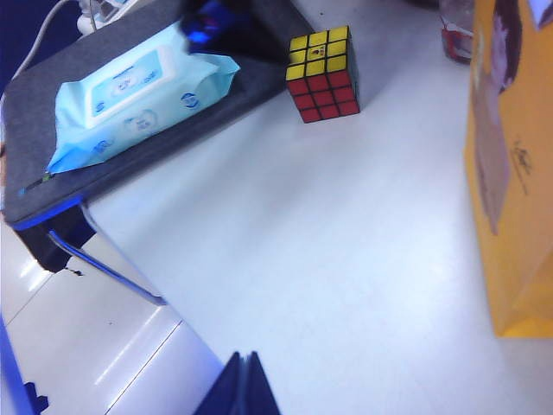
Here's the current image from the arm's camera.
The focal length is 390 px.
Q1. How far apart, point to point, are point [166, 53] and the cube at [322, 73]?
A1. 189 mm

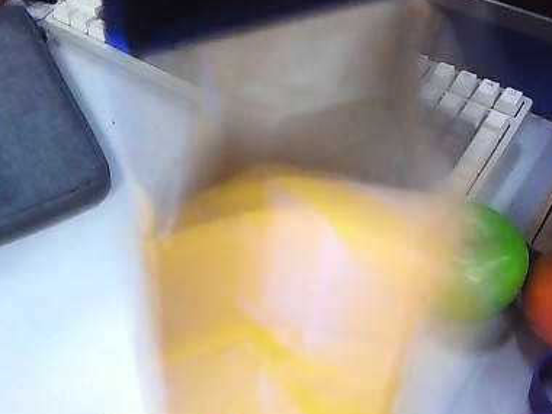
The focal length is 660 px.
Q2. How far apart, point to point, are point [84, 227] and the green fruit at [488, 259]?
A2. 302 mm

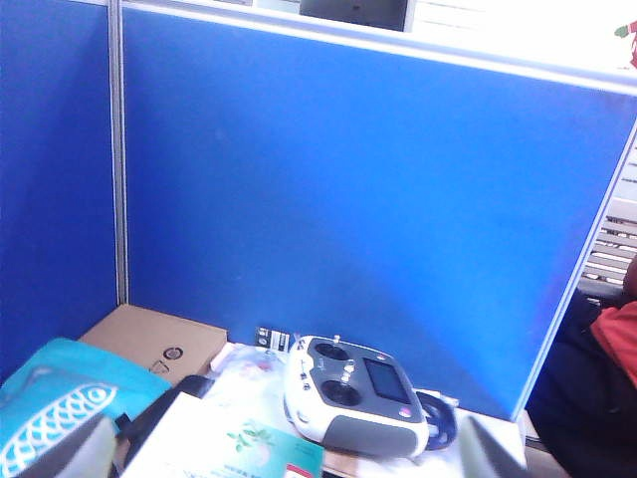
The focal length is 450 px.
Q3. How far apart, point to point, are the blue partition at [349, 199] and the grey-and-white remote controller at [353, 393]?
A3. 223 mm

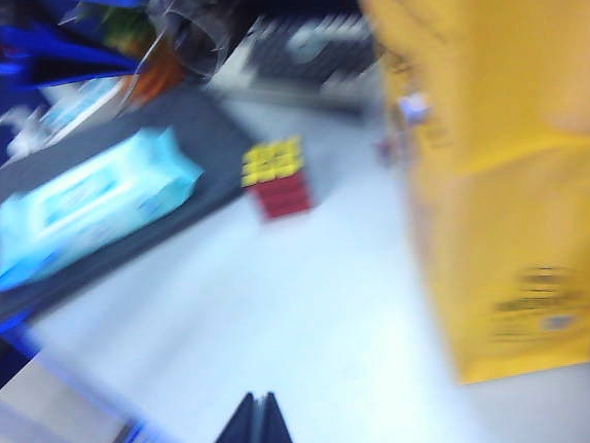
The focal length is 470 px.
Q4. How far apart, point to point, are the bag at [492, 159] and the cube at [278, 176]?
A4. 291 mm

